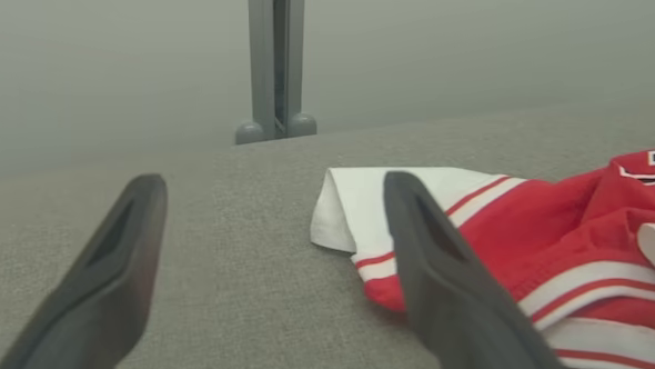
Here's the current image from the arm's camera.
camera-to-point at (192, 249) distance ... 12.8 inches
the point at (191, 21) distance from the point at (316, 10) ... 6.4 inches
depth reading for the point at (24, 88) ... 24.7 inches
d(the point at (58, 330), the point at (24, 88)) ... 26.2 inches
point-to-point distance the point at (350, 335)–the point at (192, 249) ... 4.3 inches
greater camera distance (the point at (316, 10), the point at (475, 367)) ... the point at (316, 10)
